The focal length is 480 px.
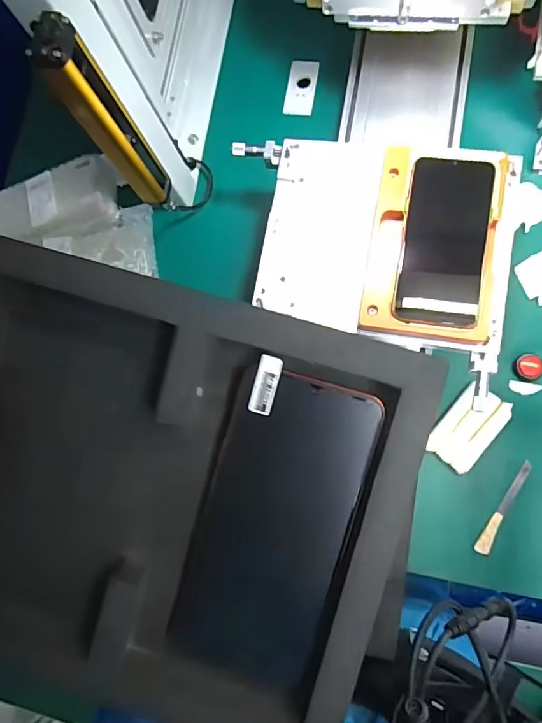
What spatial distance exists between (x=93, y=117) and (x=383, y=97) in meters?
0.321

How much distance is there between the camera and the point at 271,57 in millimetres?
630

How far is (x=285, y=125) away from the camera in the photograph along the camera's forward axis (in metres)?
0.625

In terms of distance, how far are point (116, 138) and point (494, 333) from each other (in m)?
0.372

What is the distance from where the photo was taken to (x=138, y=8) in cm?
49.2

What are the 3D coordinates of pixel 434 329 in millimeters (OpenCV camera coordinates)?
(149, -30, 433)

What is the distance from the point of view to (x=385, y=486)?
235 millimetres

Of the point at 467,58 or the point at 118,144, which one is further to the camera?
the point at 467,58

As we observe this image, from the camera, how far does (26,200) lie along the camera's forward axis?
60.9 centimetres

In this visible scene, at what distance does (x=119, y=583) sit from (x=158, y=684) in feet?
0.177

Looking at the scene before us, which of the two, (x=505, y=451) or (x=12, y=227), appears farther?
(x=12, y=227)

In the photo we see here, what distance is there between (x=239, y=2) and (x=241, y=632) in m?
0.727

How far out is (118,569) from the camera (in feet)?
0.839

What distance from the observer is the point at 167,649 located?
25.0 cm

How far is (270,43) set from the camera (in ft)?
2.069

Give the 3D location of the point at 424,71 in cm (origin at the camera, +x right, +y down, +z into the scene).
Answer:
(16.7, -31.6, 52.0)

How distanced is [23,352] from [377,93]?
1.527 feet

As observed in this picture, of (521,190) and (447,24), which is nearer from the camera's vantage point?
(447,24)

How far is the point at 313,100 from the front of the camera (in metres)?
0.623

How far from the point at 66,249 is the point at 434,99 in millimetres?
457

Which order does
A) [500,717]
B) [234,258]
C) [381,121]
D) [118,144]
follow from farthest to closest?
1. [234,258]
2. [381,121]
3. [118,144]
4. [500,717]

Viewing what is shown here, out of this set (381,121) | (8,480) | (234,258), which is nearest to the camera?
(8,480)

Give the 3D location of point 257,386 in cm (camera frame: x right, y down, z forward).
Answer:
(-0.7, 1.3, 24.4)
